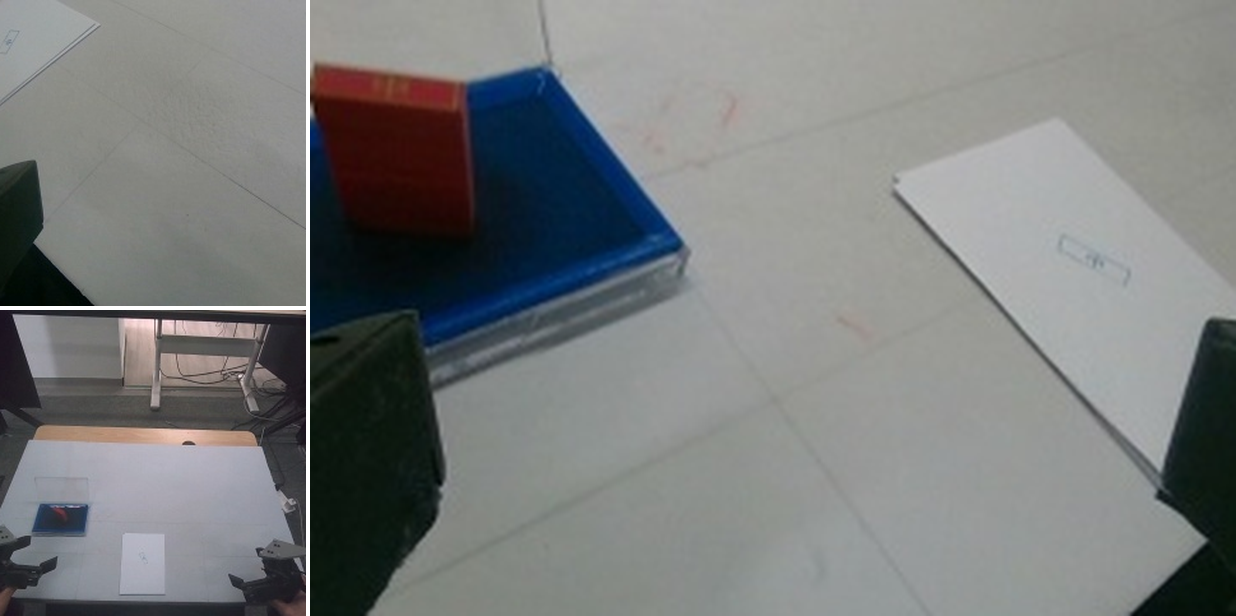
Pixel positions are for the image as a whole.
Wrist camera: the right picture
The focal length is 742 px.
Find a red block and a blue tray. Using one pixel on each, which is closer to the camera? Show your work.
Red block: at (393, 147), depth ≈ 17.7 cm
Blue tray: at (593, 219), depth ≈ 21.9 cm
Depths: 17.7 < 21.9
Closer: red block
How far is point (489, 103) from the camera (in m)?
0.232
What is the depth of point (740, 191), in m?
0.260
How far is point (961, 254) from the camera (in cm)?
27.0
